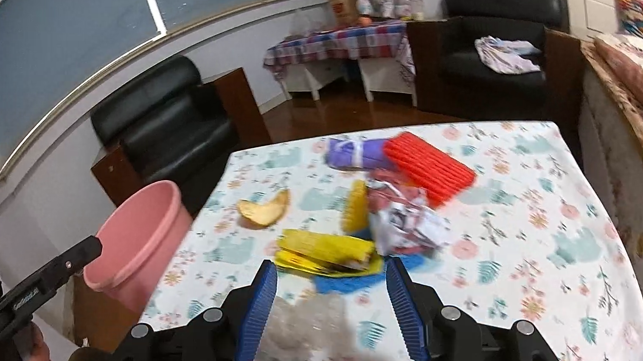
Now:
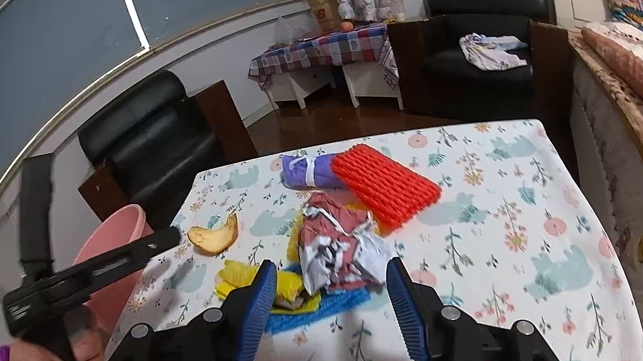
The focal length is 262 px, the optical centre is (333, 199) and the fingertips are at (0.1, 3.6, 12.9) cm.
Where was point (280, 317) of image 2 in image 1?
[345, 280]
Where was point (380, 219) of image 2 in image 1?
[429, 196]
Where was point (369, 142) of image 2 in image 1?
[410, 130]
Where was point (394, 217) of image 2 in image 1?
[442, 195]
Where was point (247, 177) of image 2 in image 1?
[289, 157]
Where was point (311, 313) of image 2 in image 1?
[374, 275]
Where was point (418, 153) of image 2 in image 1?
[452, 144]
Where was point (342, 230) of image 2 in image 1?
[407, 200]
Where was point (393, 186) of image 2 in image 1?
[438, 168]
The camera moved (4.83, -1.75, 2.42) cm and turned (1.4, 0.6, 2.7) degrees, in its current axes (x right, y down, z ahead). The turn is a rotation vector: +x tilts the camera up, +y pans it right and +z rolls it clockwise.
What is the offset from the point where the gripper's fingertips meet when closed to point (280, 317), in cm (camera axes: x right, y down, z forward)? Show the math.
In image 1: (345, 280)
Lens distortion: too large to triangulate
Depth ~ 17.6 cm
Right of the camera ~ -3.9 cm
Down from the camera ~ 8.7 cm
Offset = (right, down, depth) - fingertips = (-3.9, 8.7, 17.6) - (0.1, 3.6, 12.9) = (-4.0, 5.1, 4.7) cm
Is that point where the fingertips would close? no
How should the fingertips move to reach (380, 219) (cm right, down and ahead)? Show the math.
In image 1: (429, 196)
Lens distortion: too large to triangulate
Depth ~ 21.2 cm
Right of the camera = (x - centre x) * depth / focal length = (380 - 333) * 21.2 / 262 = 3.8 cm
Down from the camera = (y - centre y) * depth / focal length = (219 - 199) * 21.2 / 262 = 1.6 cm
Offset = (right, down, depth) - fingertips = (3.8, 1.6, 21.2) - (0.1, 3.6, 12.9) = (3.7, -2.0, 8.3) cm
Is that point where the fingertips would close? no
